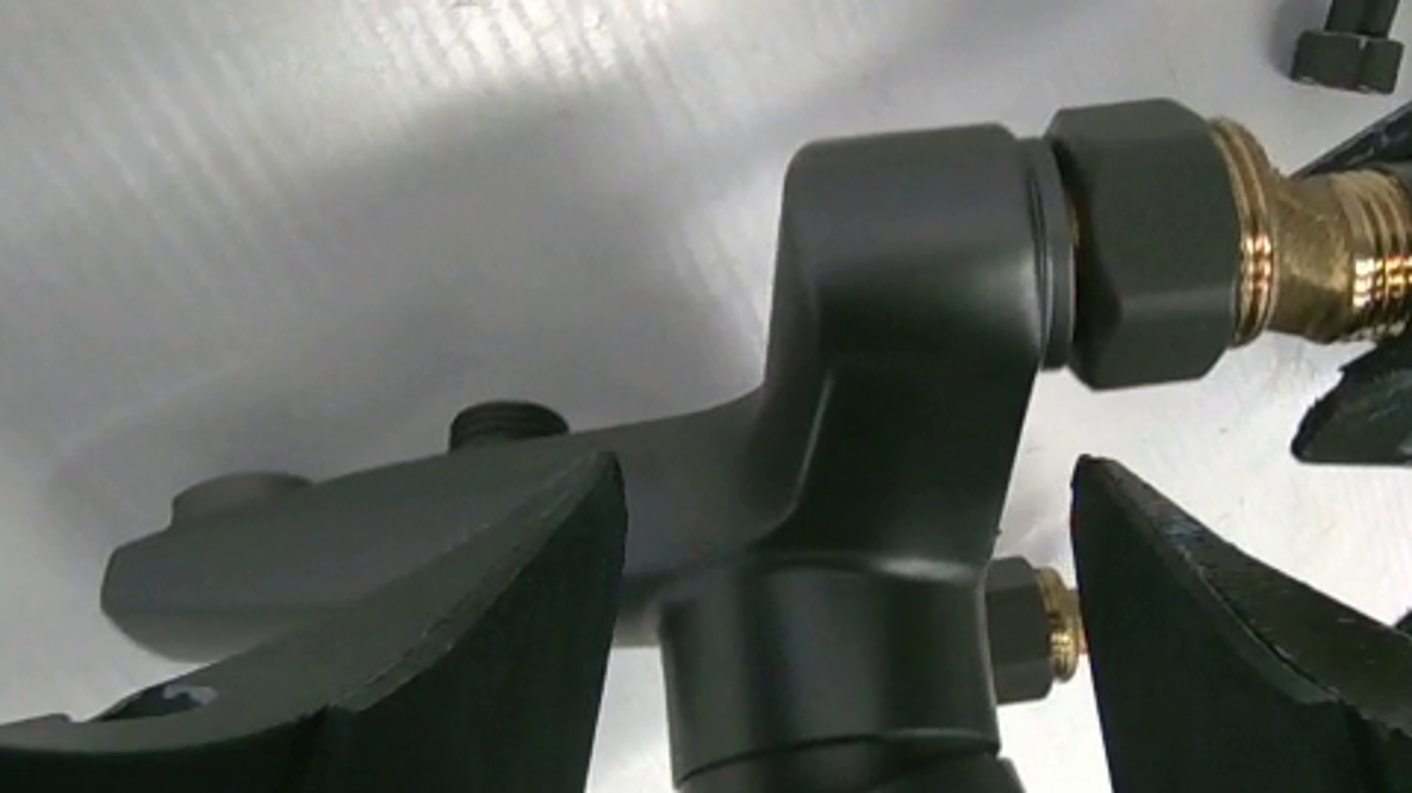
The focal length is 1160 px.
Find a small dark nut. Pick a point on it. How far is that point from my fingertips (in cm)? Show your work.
Where the fingertips would meet: pixel (849, 485), depth ≈ 14.9 cm
Small dark nut: pixel (1348, 57), depth ≈ 27.4 cm
Ahead = object depth - fingertip depth = 27.4 - 14.9 = 12.5 cm
Right of the fingertips ≈ 11.7 cm
Down from the fingertips ≈ -8.7 cm
Total distance = √(ahead² + right² + down²) = √(12.5² + 11.7² + (-8.7)²) = 19.2 cm
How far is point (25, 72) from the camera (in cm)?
17.1
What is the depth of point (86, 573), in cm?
19.1
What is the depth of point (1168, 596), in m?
0.104
